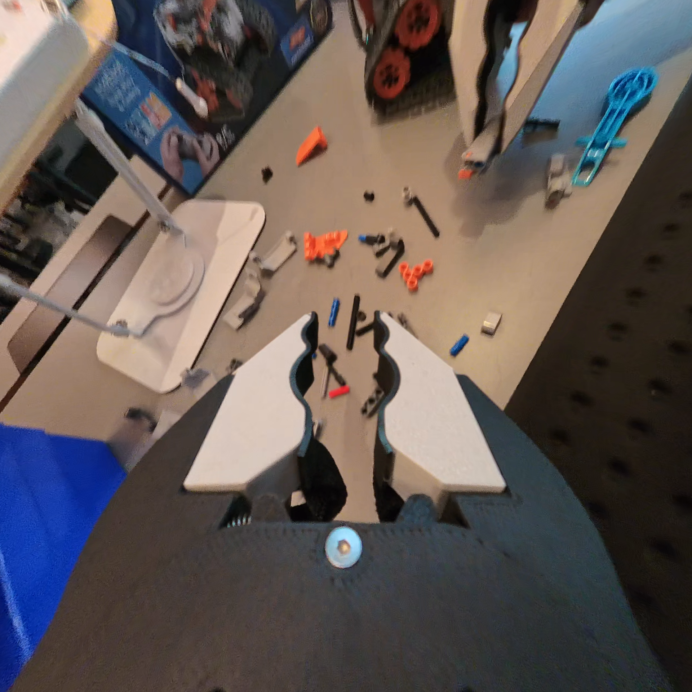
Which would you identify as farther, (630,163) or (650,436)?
(630,163)

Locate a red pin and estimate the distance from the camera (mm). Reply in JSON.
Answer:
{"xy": [338, 391], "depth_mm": 213}

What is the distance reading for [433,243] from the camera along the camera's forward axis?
0.23 meters

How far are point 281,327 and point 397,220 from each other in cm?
13.8

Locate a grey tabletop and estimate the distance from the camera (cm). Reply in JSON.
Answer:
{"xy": [487, 239], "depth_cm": 21.5}

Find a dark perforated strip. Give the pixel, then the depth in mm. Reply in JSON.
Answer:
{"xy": [617, 337], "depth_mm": 149}

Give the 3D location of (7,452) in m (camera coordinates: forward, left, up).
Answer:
(0.203, 0.236, -0.074)

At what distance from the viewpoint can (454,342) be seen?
19.9 centimetres

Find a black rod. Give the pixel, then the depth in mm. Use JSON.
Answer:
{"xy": [353, 322], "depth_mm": 228}

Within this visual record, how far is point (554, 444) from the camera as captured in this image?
0.471 ft

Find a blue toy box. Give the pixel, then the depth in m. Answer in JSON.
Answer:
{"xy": [157, 112], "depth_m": 0.322}

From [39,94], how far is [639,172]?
1.252 feet

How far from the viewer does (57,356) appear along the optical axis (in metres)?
0.38

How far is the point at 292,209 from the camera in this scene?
0.31m

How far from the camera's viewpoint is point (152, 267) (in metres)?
0.36

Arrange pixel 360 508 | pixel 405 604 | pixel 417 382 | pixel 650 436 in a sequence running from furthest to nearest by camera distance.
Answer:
1. pixel 360 508
2. pixel 650 436
3. pixel 417 382
4. pixel 405 604

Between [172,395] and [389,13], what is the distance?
0.38 metres

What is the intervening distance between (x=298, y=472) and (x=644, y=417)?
163 mm

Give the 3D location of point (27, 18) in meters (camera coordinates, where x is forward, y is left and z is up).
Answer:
(0.181, 0.198, 0.204)

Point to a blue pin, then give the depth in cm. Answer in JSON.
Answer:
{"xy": [333, 311], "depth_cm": 23.8}

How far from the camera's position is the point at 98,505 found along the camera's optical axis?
0.21 m

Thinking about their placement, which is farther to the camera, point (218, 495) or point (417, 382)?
point (417, 382)

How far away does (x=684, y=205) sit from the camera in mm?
157
